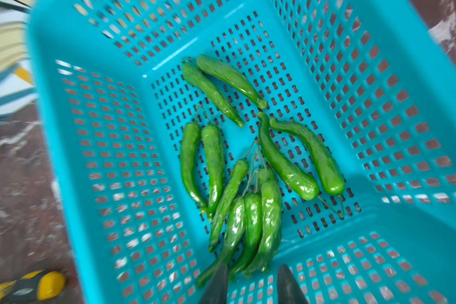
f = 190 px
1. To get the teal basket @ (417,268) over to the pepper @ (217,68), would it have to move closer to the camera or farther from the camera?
farther
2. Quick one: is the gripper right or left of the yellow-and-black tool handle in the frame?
right
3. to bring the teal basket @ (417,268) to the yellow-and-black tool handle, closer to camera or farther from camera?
farther
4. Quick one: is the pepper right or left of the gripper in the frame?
left
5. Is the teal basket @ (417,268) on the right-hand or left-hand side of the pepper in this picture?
right
